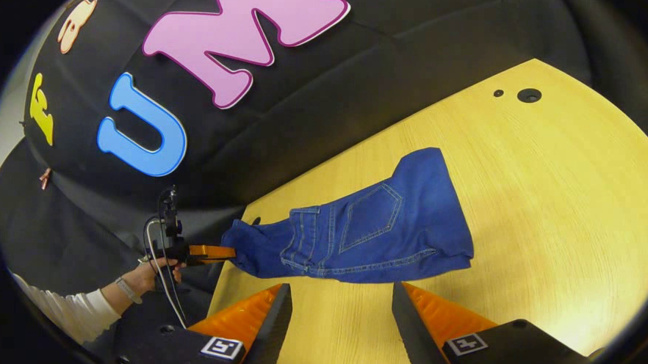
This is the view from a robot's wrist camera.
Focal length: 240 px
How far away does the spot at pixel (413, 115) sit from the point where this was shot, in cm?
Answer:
54.3 cm
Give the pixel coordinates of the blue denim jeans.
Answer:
(368, 233)
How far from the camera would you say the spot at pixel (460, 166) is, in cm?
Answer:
35.8 cm
